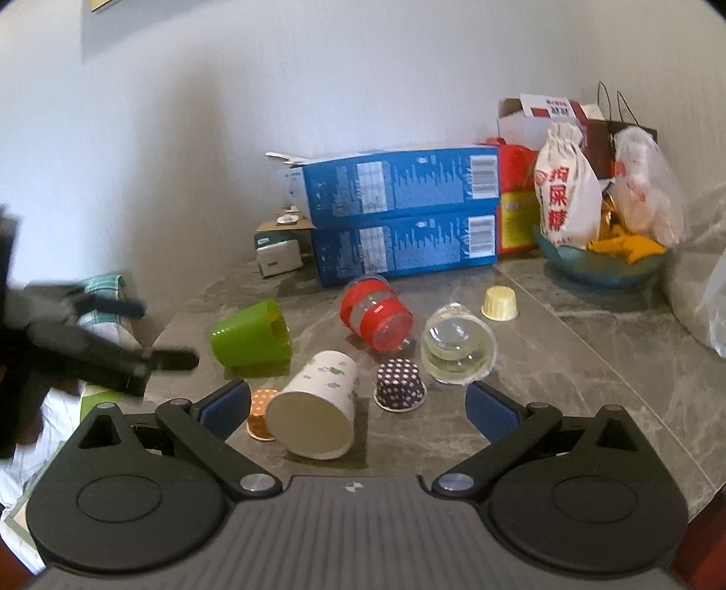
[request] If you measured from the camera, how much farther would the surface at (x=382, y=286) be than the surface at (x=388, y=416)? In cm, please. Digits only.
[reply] 9.4
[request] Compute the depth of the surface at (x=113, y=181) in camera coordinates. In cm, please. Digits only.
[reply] 65.9
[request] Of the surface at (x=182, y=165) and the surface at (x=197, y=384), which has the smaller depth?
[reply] surface at (x=197, y=384)
